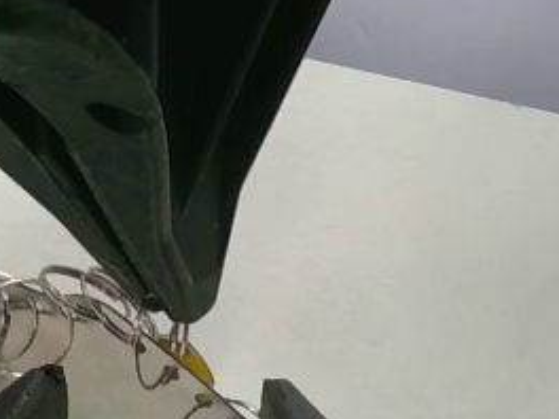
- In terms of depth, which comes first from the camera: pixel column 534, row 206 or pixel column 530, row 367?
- Pixel column 530, row 367
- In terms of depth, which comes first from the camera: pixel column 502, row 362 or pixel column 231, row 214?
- Pixel column 231, row 214
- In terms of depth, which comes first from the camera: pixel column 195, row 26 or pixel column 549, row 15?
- Pixel column 195, row 26
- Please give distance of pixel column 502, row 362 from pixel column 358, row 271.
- 9.9 centimetres
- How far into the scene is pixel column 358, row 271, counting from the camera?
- 50.3 centimetres
